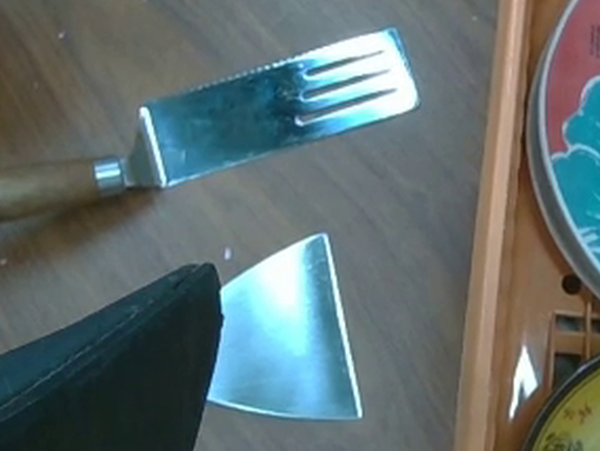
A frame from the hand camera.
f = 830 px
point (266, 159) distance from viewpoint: 42.9 centimetres
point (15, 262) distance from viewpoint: 44.2 centimetres
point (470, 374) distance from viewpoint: 22.9 centimetres
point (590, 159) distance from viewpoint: 34.3 centimetres
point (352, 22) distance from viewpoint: 43.6 centimetres
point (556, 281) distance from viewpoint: 36.9 centimetres
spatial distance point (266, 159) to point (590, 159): 16.5 centimetres
